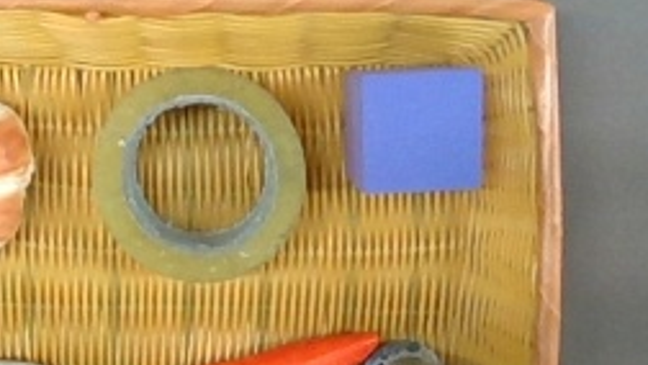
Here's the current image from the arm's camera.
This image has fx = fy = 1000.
<question>Were the basket at pixel (451, 271) exchanged with an item placed at the very middle of the picture, in which direction, left or right, would the basket at pixel (451, 271) be carried?</question>
<answer>left</answer>
<question>Hit the tape from its right side, as seen in the image: would it move toward the picture's middle?</question>
<answer>no</answer>
<question>Mirror the photo across its vertical centre line. From the purple cube at pixel (412, 116), which way is the tape now, right or left?</question>
<answer>right</answer>
<question>Suppose you tipped the photo onto its side so its top edge faced right. Which of the purple cube at pixel (412, 116) or the tape would sit nearer the left edge?</question>
<answer>the tape</answer>
<question>Would a sleeve tailored to the basket at pixel (451, 271) be too loose on the tape?</question>
<answer>yes</answer>
